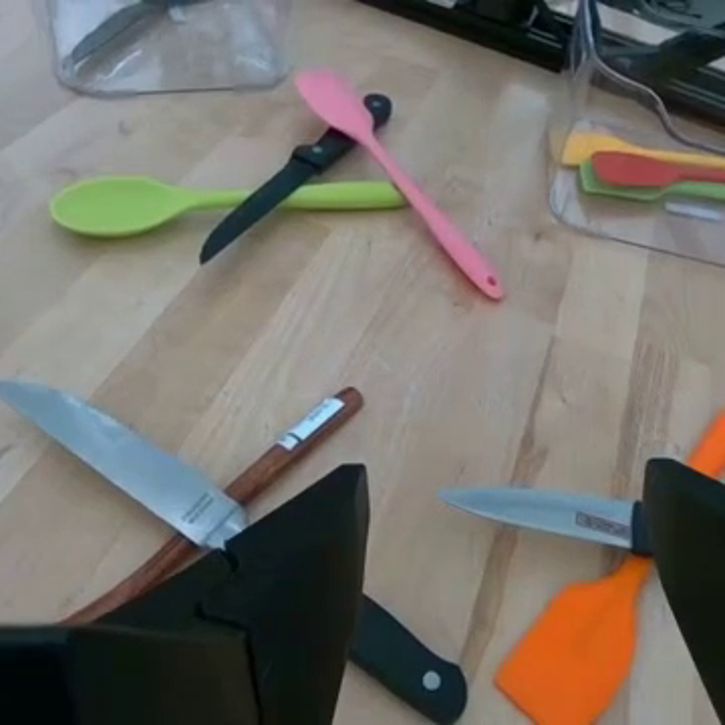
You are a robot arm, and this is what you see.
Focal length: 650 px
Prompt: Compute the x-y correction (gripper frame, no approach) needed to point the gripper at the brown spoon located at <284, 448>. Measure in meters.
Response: To center the brown spoon located at <284, 448> on the tool axis, the gripper moves 0.08 m left and 0.07 m down.

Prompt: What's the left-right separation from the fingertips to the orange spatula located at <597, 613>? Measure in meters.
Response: About 0.05 m right.

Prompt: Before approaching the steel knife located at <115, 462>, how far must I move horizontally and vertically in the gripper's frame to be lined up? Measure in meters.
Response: The in-plane displacement from the gripper axis to the steel knife located at <115, 462> amounts to 0.13 m left and 0.06 m down.

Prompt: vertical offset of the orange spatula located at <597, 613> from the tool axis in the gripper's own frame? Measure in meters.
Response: The TCP, moving up or down in the gripper frame to center on the orange spatula located at <597, 613>, needs to go 0.13 m down.

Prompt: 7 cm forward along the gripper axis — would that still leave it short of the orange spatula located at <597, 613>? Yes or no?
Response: Yes

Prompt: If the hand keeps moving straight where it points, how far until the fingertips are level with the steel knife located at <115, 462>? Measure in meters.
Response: Roughly 0.12 m.

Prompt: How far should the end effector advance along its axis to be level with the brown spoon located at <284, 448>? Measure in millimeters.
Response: The brown spoon located at <284, 448> is 151 mm ahead.

